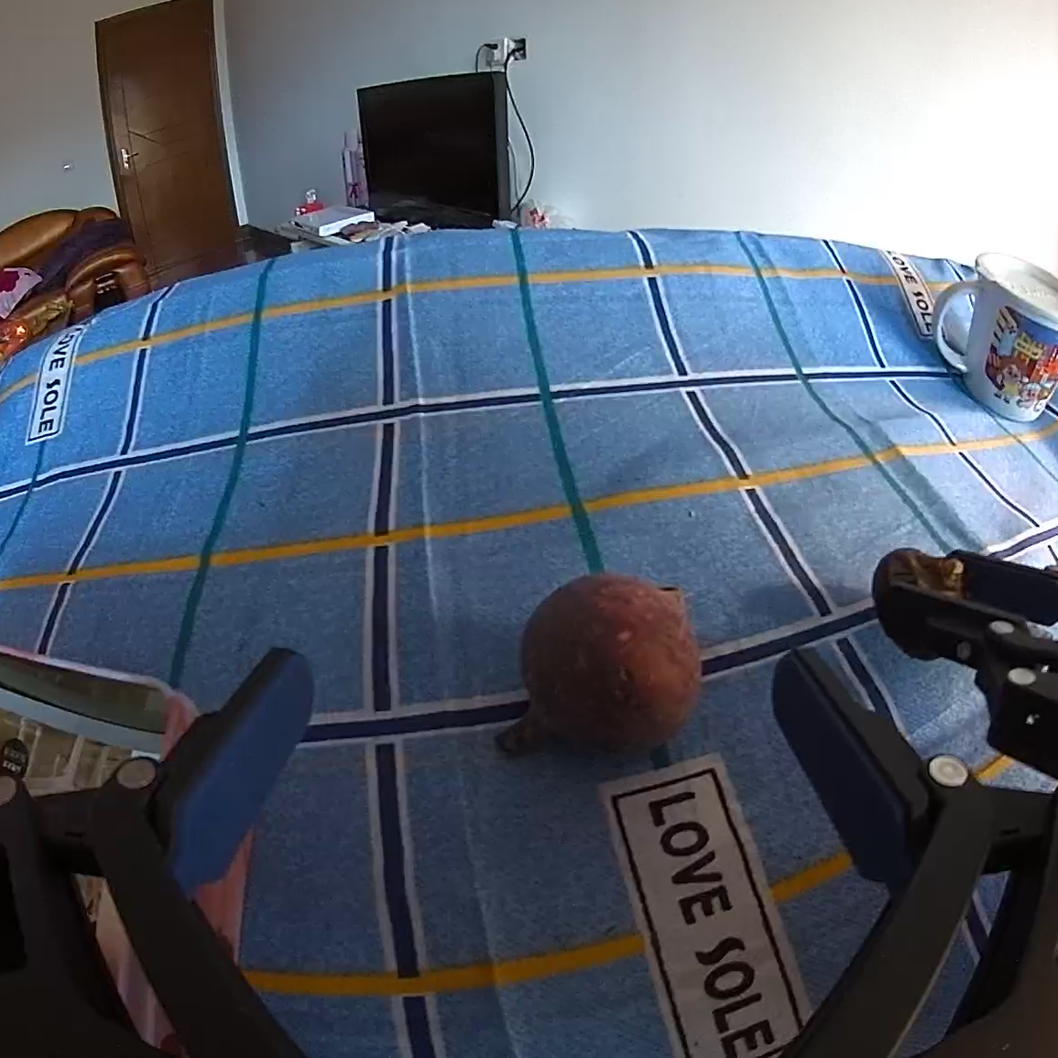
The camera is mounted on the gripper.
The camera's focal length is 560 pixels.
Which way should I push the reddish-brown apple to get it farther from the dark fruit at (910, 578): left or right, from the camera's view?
Left.
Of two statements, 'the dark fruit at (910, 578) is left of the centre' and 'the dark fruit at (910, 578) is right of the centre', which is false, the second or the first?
The first.
